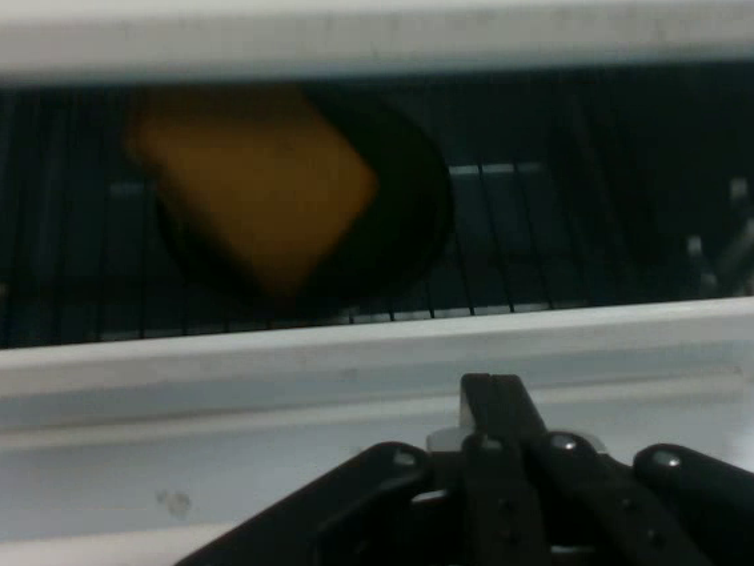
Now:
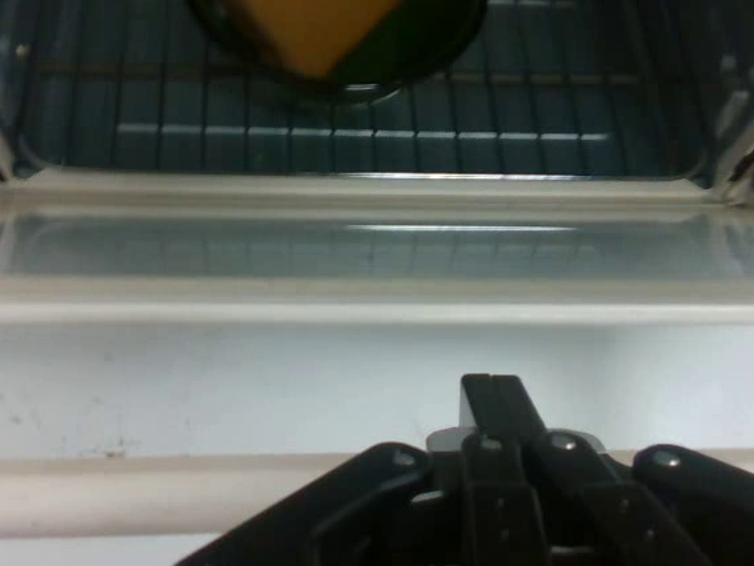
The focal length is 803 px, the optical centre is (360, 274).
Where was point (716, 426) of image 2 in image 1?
out of view
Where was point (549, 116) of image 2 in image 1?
[522, 287]
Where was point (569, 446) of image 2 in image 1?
on the gripper
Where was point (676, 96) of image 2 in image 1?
[643, 260]
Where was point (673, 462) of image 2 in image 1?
on the gripper
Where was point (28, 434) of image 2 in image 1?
out of view
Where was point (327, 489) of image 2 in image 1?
on the gripper
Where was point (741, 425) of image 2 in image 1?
out of view
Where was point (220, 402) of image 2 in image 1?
out of view
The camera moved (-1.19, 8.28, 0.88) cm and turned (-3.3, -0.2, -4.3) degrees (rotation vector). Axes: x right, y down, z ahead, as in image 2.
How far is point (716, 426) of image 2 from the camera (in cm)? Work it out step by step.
In image 1: out of view, so can't triangulate
Depth by eye ≈ 41.5 cm
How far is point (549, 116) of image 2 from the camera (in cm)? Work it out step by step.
In image 1: (522, 287)
Lens distortion: small
With the camera's turn undone = (522, 287) rotated by (3.3, 0.2, 4.3) degrees = (525, 253)
Disparity in y = 253 - 116 = 137 px
Pixels from centre = 253 - 274 = -21 px
Depth = (focal length · move down - pixels from centre · move ahead) / disparity = (803 · 8.28 - (-21) · 0.88) / 137 = (6648.84 - (-18.48)) / 137 = 6667.32 / 137 = 48.7 cm
